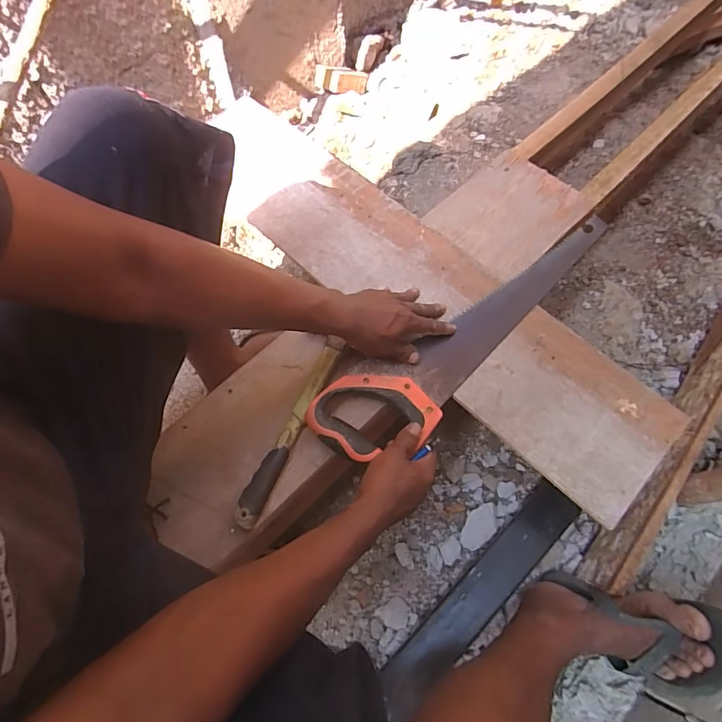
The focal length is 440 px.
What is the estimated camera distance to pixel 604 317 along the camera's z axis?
2.448 feet

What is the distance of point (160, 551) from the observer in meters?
0.46

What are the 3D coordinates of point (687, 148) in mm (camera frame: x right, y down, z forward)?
(650, -424, 885)

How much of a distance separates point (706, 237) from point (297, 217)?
72.1cm

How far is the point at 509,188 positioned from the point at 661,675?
2.193 ft

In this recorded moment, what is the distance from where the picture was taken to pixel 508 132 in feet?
3.02

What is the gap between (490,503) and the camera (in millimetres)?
639

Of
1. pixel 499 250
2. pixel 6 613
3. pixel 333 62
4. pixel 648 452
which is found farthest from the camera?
pixel 333 62

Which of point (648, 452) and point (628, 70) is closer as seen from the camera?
point (648, 452)

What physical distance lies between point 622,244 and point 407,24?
0.71 m

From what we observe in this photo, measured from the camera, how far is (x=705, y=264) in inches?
30.45

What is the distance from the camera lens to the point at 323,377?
57.1 cm

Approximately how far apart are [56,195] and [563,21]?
1262 millimetres

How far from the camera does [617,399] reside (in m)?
0.55

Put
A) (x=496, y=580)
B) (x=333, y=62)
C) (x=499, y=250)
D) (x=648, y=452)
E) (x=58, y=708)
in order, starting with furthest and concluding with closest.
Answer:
1. (x=333, y=62)
2. (x=499, y=250)
3. (x=496, y=580)
4. (x=648, y=452)
5. (x=58, y=708)

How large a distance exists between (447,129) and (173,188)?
69.2 cm

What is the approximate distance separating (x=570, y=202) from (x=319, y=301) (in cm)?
46.6

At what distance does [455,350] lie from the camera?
0.59m

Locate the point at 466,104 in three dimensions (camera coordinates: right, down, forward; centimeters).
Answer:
(22.8, -55.2, 95.6)

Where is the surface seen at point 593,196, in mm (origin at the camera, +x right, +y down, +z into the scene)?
(357, -253, 683)

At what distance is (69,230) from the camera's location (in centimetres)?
27.4

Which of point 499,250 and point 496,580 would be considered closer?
point 496,580

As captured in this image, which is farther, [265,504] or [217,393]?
[217,393]
